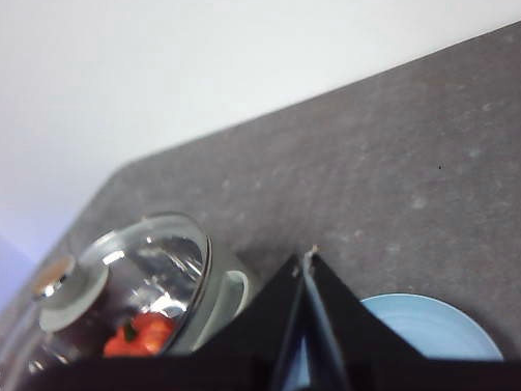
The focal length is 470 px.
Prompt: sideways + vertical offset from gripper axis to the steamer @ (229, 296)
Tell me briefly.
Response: You'd move 0.061m left and 0.158m down.

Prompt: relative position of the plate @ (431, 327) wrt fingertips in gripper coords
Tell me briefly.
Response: You'd move 0.105m right, 0.185m down and 0.201m forward.

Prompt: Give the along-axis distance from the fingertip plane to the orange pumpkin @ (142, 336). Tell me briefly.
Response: 0.220m forward.

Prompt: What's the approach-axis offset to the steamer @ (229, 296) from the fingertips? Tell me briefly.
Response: Looks like 0.207m.

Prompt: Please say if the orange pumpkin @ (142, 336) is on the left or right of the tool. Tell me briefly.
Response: I'd say left.

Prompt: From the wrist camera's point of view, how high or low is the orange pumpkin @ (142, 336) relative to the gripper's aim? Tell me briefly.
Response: Shift 0.210m down to line up.

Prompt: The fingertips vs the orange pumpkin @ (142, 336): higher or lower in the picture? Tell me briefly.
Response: The fingertips are higher in the picture.

